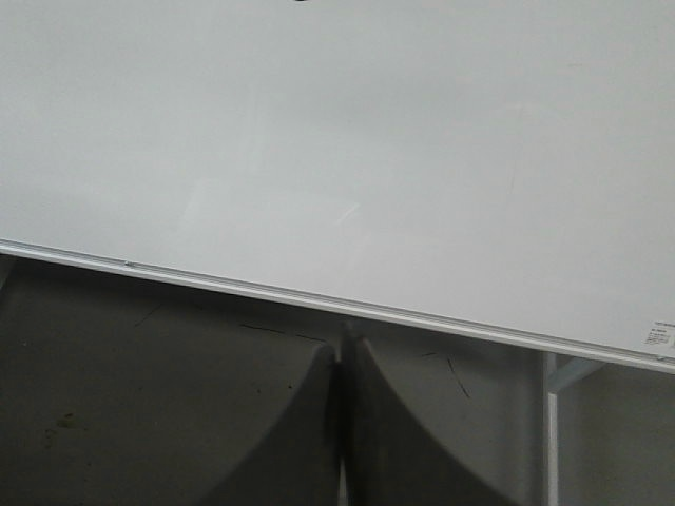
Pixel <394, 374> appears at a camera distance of 117.7 cm.
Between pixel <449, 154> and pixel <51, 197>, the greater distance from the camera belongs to pixel <51, 197>.
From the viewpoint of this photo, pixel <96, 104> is 44.7 cm away.
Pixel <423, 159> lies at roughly 42.0 cm from the camera.
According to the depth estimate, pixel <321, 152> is 43.3 cm from the camera.
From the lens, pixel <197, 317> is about 125.2 cm away.
